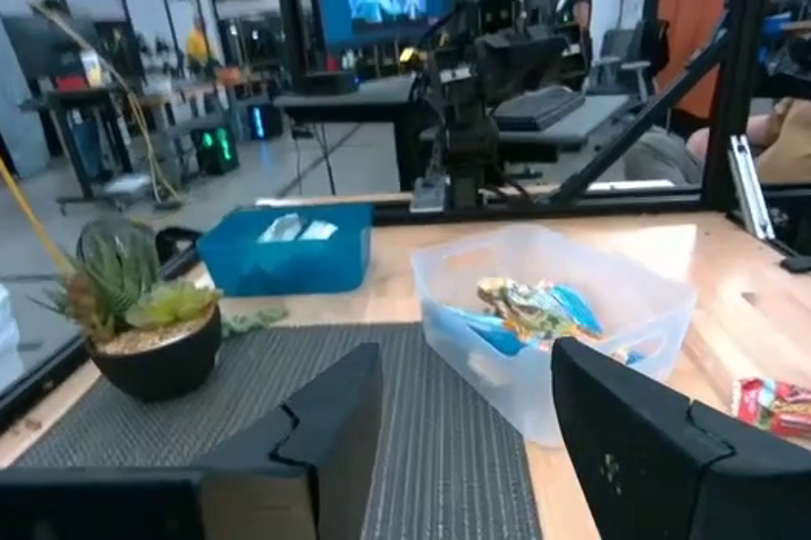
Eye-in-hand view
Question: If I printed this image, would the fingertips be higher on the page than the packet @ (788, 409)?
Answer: yes

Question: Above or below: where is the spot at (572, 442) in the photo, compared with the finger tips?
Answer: below

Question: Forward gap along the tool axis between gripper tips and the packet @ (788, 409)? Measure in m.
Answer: 0.174 m

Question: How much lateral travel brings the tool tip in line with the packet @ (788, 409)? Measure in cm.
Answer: right 23.0 cm

